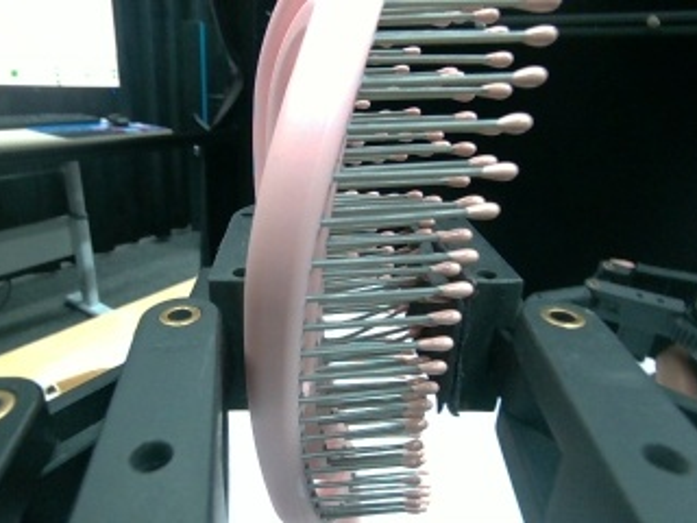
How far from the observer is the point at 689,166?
94.6 centimetres

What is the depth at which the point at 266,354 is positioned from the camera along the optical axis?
0.231 feet

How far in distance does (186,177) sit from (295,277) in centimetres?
263.5

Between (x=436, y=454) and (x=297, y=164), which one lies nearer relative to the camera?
(x=297, y=164)

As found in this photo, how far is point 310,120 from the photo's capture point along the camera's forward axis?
0.212 ft

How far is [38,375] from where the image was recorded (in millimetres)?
415

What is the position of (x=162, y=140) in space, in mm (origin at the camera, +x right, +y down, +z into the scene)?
(-528, -343, 1301)

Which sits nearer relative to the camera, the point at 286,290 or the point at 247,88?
the point at 286,290

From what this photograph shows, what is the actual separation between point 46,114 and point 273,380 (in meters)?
1.80

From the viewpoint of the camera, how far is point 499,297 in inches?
3.46

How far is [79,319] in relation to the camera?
5.645 ft

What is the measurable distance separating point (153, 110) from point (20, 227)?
95.5cm

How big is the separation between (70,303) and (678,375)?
6.469ft

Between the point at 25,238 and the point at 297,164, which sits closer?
the point at 297,164

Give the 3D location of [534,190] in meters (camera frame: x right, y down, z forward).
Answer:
(0.420, -0.161, 1.103)

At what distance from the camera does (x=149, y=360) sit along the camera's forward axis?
0.211ft

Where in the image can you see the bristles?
[373, 271]

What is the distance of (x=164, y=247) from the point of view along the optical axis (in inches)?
94.28
